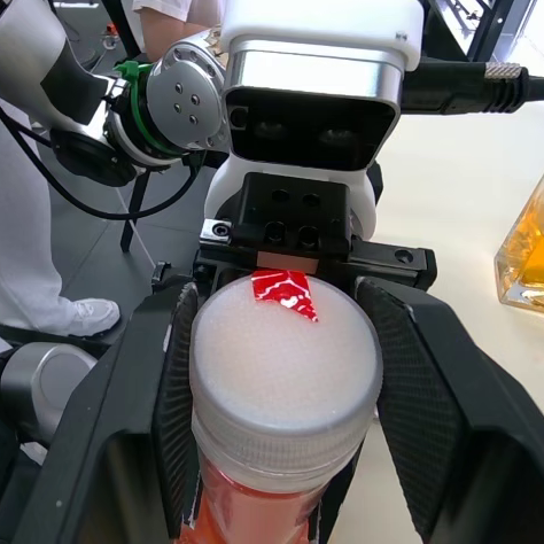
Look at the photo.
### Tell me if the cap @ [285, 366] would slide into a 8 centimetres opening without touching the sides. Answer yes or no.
Yes.

